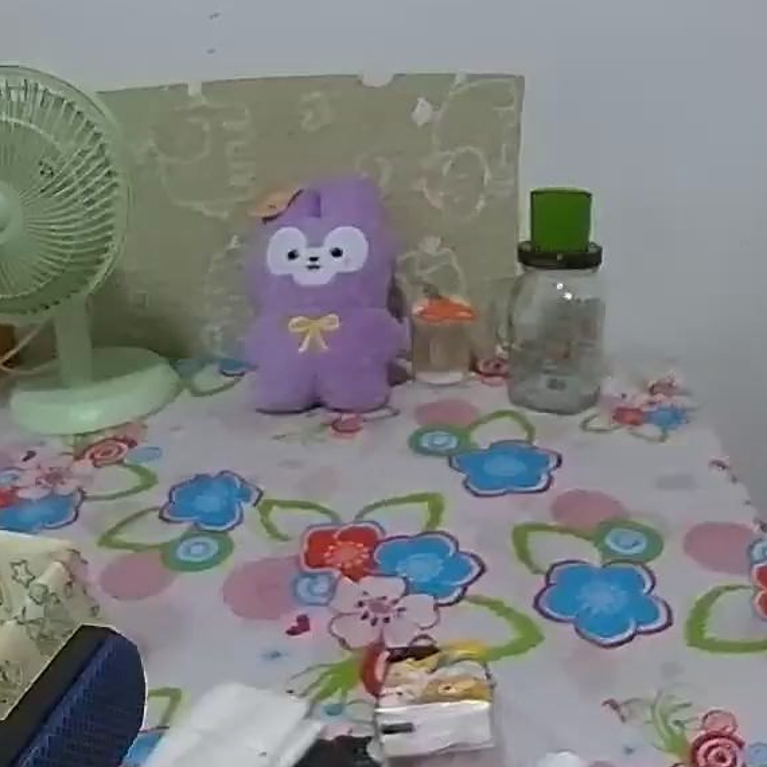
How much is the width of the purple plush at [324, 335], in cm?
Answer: About 12.4 cm
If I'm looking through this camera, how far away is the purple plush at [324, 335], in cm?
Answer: About 69.3 cm
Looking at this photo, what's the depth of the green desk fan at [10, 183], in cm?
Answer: About 54.1 cm
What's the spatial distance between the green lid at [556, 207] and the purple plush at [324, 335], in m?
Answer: About 0.221 m
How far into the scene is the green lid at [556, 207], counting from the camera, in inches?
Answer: About 25.9 in
